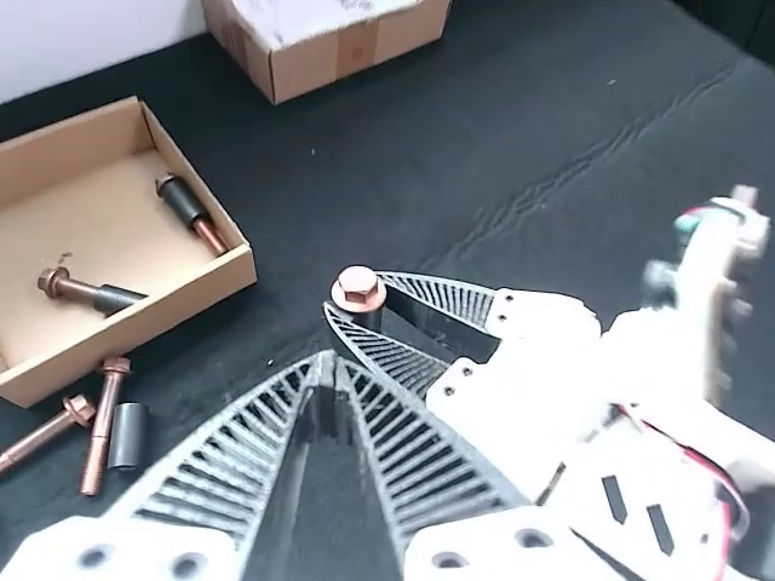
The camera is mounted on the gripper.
<question>Please estimate the real-world length of the loose sleeve, taking its longest visible dimension.
1) 3.9 centimeters
2) 8.5 centimeters</question>
<answer>1</answer>
